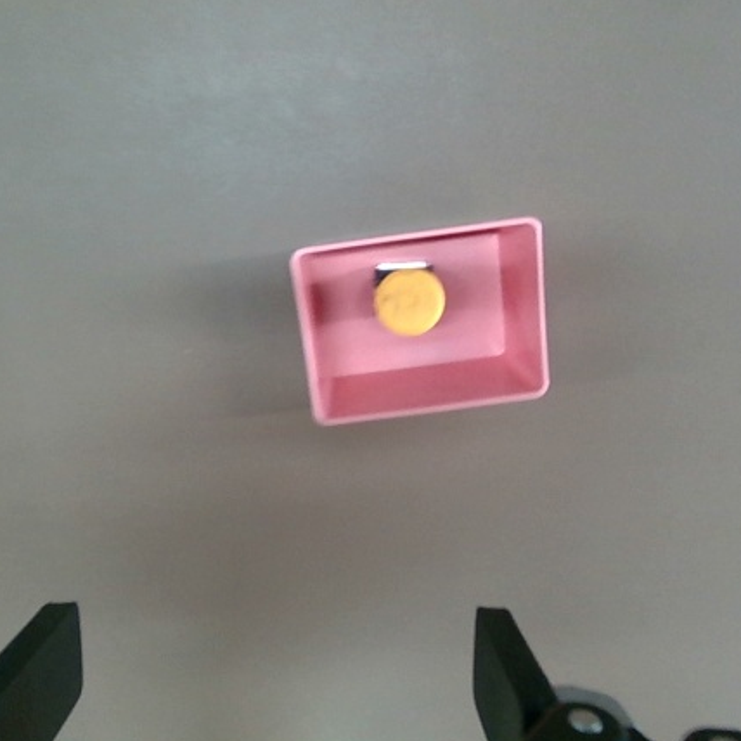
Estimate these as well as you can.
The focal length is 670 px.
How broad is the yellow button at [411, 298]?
3.9 cm
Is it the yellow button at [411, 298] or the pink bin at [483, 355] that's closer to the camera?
the yellow button
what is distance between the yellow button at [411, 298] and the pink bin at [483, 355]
11.6 cm
